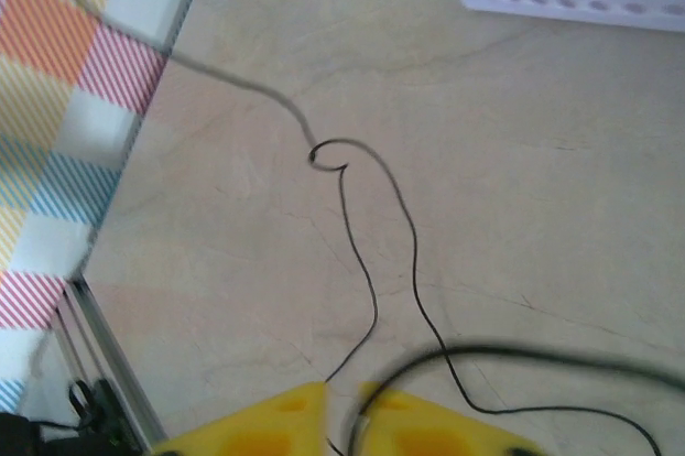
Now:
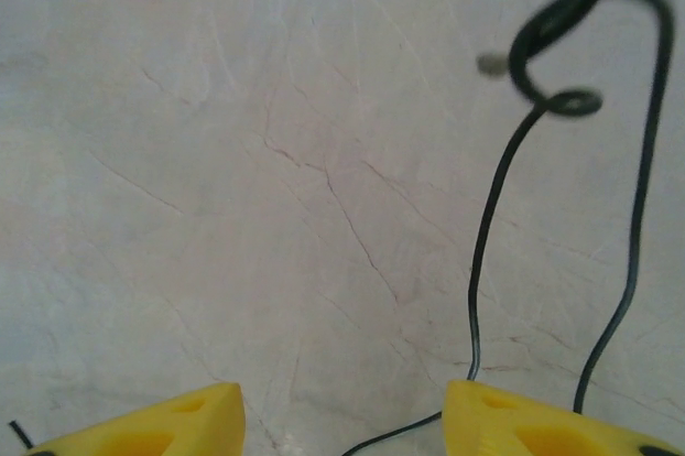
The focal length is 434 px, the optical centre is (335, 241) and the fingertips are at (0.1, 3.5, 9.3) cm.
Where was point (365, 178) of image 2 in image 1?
[328, 216]
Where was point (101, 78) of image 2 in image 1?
[195, 197]
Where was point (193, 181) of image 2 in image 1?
[250, 241]
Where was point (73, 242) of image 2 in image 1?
[197, 292]
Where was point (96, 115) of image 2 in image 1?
[196, 218]
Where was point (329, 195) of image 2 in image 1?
[314, 229]
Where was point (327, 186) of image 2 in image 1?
[312, 225]
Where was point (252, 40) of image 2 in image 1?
[266, 156]
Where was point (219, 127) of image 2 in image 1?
[258, 208]
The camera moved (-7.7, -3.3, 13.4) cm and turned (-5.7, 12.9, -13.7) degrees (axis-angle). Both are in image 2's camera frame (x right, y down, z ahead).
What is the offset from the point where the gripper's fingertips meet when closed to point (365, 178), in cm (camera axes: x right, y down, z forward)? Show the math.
Same point in image 1: (328, 216)
Lens distortion: small
With the camera's turn undone = (328, 216) rotated by (5.7, -12.9, 13.7) degrees = (240, 158)
Shift in x = 240 − 365 = -125 px
Pixels from centre = 240 − 335 = -95 px
Depth = (focal length × move right − pixels from centre × move ahead) / shift = (434 × (-7.7) − (-95) × 13.4) / (-125) = (-3341.8 − (-1273)) / (-125) = -2068.8 / (-125) = 16.6 cm
Right of the camera = (x − centre x) × depth / focal length = (365 − 335) × 16.6 / 434 = 1.1 cm
Down from the camera = (y − centre y) × depth / focal length = (178 − 241) × 16.6 / 434 = -2.4 cm
From the fingertips = (right, down, depth) − fingertips = (1.1, -2.4, 16.6) − (0.1, 3.5, 9.3) = (1.0, -5.9, 7.3) cm
Is that point where the fingertips would close? no
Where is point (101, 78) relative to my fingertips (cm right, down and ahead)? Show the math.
Same point in image 1: (195, 197)
Lens distortion: small
With the camera's turn undone = (195, 197) rotated by (5.7, -12.9, 13.7) degrees = (96, 97)
Shift in y = 97 − 78 = 19 px
Pixels from centre = 97 − 241 = -144 px
Depth = (focal length × move down − pixels from centre × move ahead) / shift = (434 × (-3.3) − (-144) × 13.4) / 19 = (-1432.2 − (-1929.6)) / 19 = 497.4 / 19 = 26.2 cm
Right of the camera ≈ -14.2 cm
Down from the camera ≈ -10.0 cm
From the fingertips = (right, down, depth) − fingertips = (-14.2, -10.0, 26.2) − (0.1, 3.5, 9.3) = (-14.3, -13.5, 16.9) cm
Is that point where the fingertips would close? no
